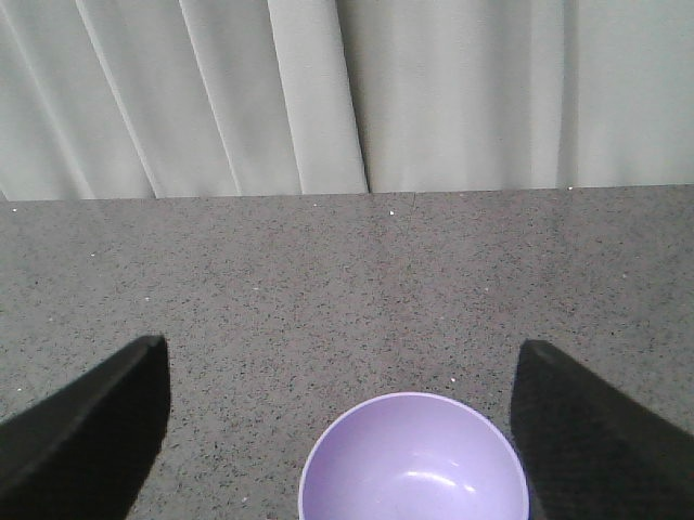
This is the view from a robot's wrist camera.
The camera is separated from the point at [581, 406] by 9.2 cm.
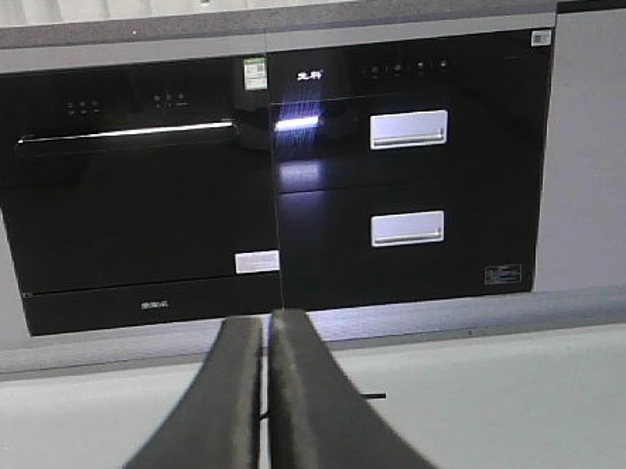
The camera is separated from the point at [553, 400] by 151.7 cm.
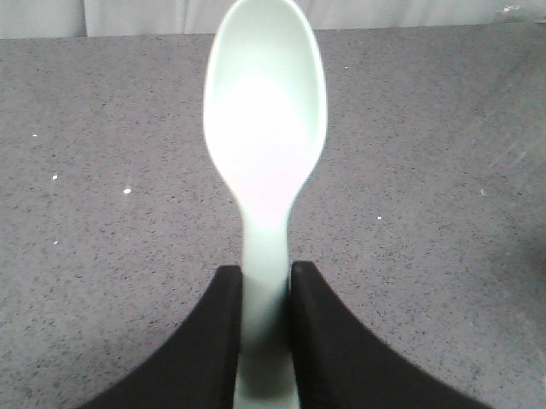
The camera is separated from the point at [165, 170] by 48.0 cm.
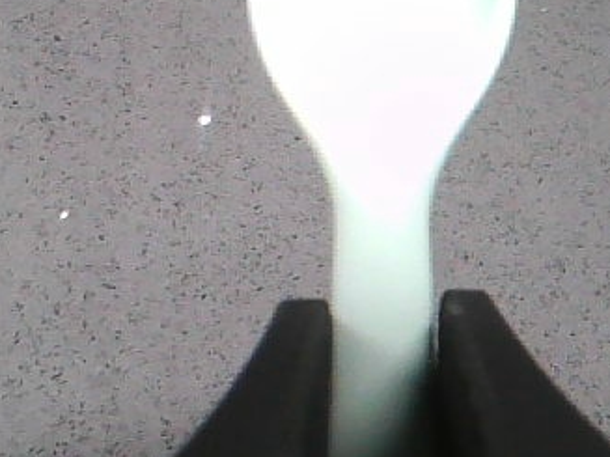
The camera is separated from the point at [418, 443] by 11.8 cm.
